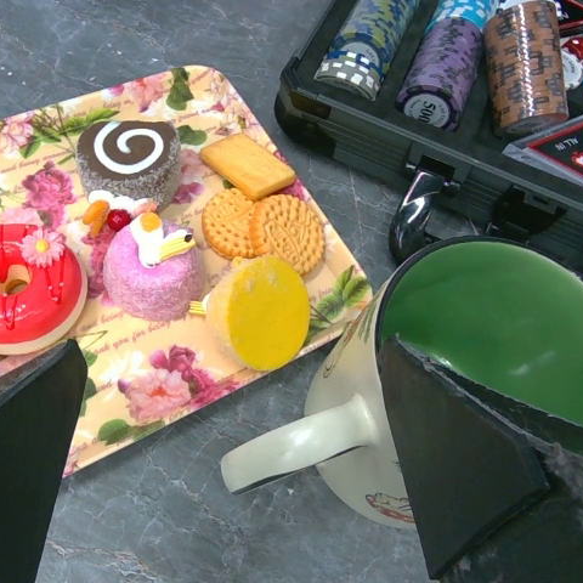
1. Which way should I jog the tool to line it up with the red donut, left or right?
left
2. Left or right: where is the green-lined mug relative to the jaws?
right
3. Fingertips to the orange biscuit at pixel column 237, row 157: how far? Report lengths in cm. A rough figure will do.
20 cm
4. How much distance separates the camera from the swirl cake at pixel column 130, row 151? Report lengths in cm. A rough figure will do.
29 cm
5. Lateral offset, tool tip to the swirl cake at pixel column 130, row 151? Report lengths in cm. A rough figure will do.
left 6 cm
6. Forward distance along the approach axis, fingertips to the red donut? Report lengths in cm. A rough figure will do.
9 cm
